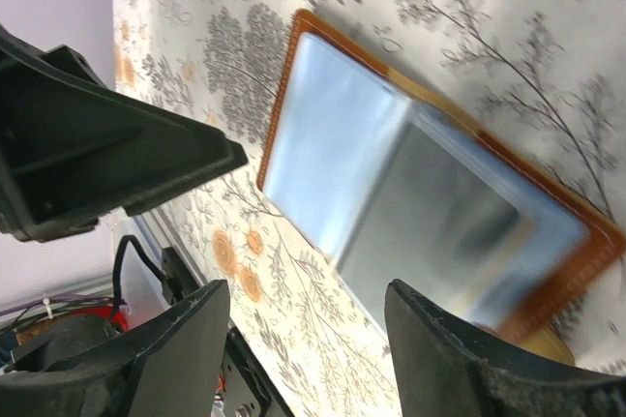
What's the sideways correction so the jaws line up with the card holder located at (601,246)?
1. right by 88 millimetres
2. left by 88 millimetres
1
